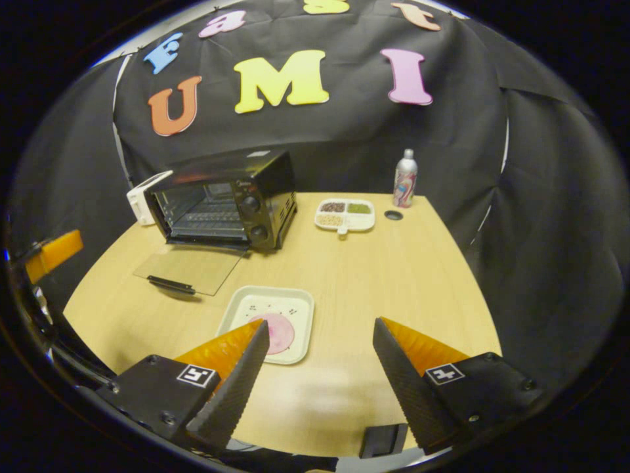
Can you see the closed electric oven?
no

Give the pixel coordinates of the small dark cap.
<393, 214>

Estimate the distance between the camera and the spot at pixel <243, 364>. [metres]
0.085 m

